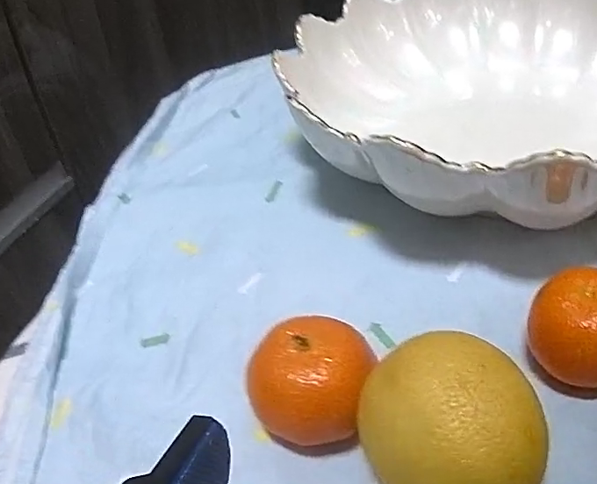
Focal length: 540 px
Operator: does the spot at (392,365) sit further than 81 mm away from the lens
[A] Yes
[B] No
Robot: A
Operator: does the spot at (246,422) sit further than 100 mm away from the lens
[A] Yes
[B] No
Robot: A
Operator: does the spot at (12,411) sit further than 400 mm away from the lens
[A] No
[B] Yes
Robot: A
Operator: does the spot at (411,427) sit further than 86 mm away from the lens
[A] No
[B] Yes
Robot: B
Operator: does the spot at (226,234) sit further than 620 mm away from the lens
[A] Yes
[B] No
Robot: B
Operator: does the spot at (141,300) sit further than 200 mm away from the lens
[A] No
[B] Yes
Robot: B
